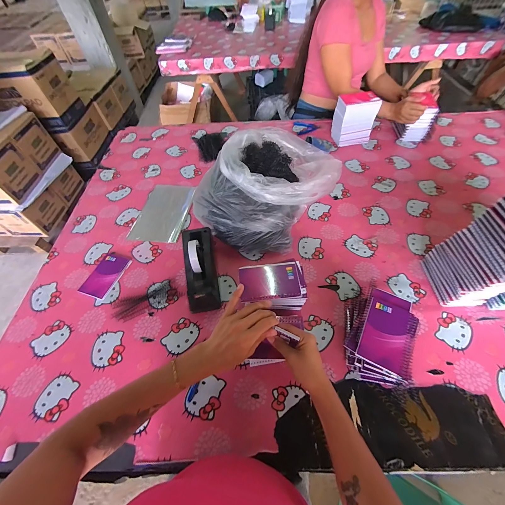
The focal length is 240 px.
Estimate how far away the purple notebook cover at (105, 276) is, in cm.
66.3
